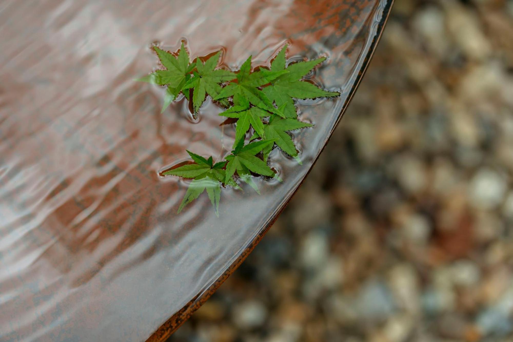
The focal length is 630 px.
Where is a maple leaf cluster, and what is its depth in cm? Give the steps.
Pixel: (244, 106)
Endpoints: (162, 173), (324, 58)
Apparent span = sqrt((324 - 162)^2 + (173 - 58)^2) = 199 px
Physical span ≈ 13.0 cm
Distance from the camera = focal length * physical span / apparent span = 630 * 13.0 / 199 = 41.2 cm
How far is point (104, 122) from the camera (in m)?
0.435
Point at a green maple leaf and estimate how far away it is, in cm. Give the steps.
Pixel: (252, 86)
Endpoints: (223, 88), (287, 73)
Apparent span = sqrt((287 - 223)^2 + (88 - 73)^2) = 66 px
Physical span ≈ 4.3 cm
Distance from the camera = focal length * physical span / apparent span = 630 * 4.3 / 66 = 41.0 cm
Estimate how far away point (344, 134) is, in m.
0.586
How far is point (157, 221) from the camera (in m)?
0.413
